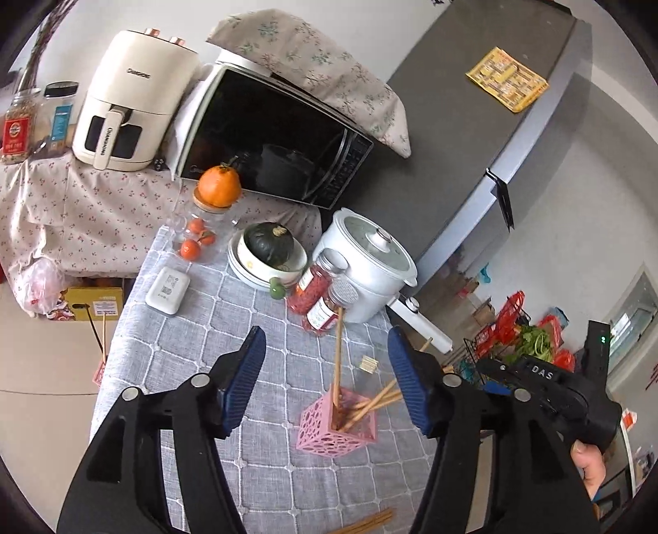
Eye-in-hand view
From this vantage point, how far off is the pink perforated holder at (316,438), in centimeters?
27.1
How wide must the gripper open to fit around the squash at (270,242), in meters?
0.105
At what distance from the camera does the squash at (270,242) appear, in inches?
19.3
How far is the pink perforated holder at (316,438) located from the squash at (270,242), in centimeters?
36.0
